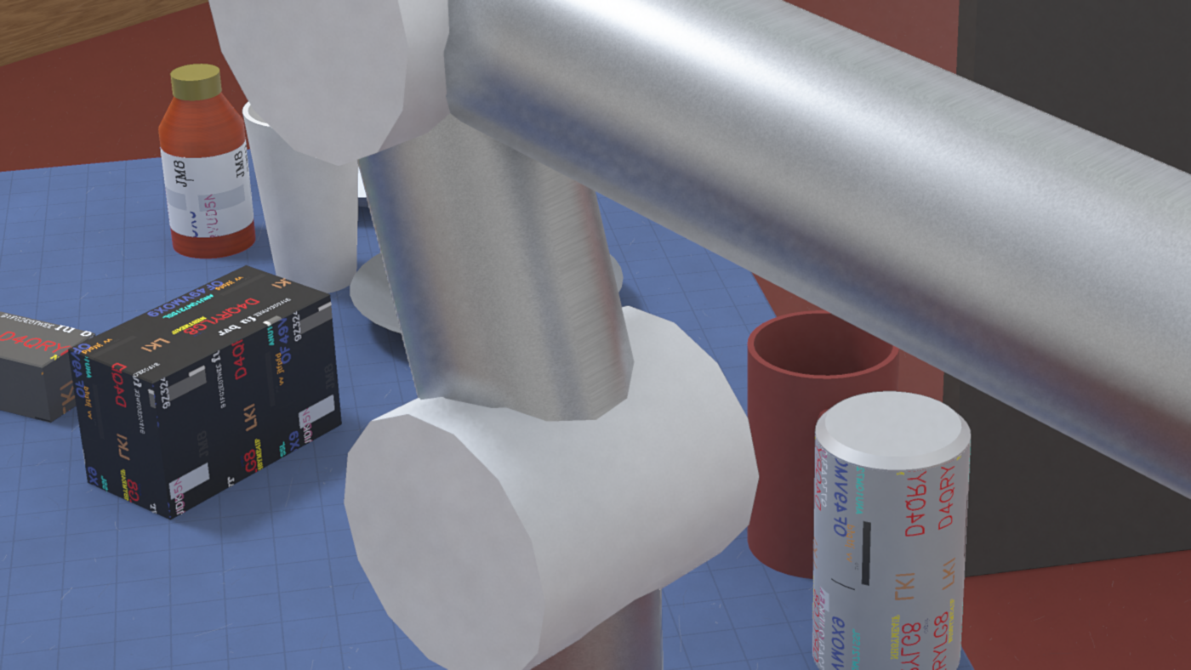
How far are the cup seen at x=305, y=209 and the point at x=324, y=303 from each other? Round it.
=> 7 inches
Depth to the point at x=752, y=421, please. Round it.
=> 43 inches
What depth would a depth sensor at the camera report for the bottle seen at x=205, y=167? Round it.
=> 56 inches
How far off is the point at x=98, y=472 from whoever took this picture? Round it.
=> 47 inches
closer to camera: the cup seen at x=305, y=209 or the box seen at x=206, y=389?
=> the box
